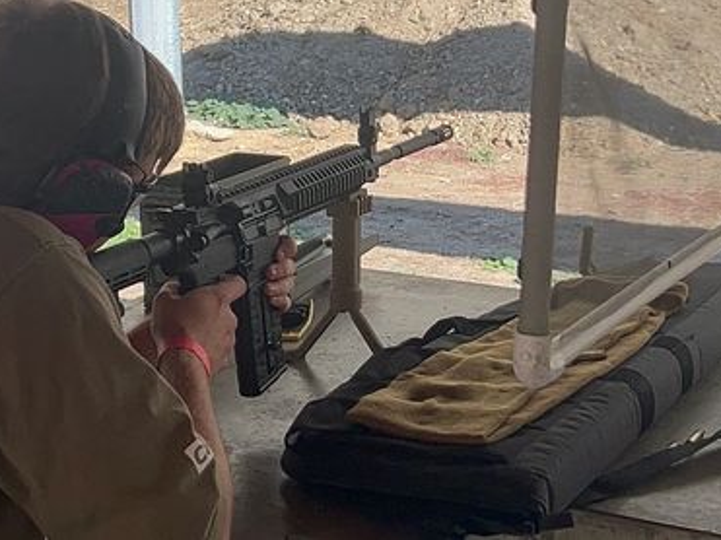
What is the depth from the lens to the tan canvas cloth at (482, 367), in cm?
152.6
